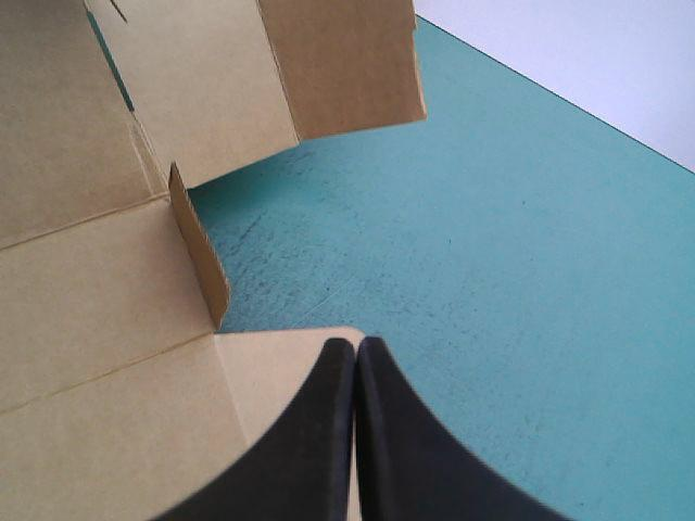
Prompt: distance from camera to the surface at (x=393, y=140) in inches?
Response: 19.3

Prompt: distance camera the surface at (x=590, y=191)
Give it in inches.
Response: 20.3

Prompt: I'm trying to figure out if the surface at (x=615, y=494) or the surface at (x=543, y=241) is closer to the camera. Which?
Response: surface at (x=615, y=494)

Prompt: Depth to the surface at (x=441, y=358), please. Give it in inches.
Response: 16.6

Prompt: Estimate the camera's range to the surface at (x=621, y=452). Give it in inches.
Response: 16.7

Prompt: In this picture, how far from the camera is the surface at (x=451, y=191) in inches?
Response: 19.0

